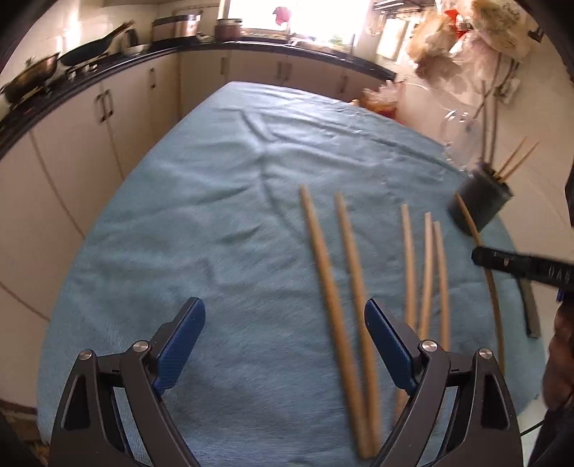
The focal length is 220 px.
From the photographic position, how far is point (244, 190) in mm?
205

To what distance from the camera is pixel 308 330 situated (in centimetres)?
13.7

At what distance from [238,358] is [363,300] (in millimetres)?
97

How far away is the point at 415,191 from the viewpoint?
0.280 metres

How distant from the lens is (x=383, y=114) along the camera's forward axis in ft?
3.514

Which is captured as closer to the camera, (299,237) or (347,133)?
(299,237)

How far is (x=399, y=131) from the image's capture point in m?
0.451

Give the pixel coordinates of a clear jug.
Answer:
(457, 133)

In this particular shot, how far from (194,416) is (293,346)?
78 mm

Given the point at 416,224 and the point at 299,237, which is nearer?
the point at 299,237

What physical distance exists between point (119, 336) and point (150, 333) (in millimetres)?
25

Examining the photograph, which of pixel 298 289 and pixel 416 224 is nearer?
pixel 298 289

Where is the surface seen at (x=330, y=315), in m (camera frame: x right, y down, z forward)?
(0.031, 0.053, 0.146)

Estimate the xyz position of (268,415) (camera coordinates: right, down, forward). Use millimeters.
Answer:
(-10, 101, 97)

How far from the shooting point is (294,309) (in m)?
0.144

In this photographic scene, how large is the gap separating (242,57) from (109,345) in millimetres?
1523

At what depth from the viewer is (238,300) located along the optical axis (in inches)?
5.52

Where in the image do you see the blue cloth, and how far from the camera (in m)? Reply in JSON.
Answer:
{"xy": [201, 223], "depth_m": 0.172}

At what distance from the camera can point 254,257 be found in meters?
0.163
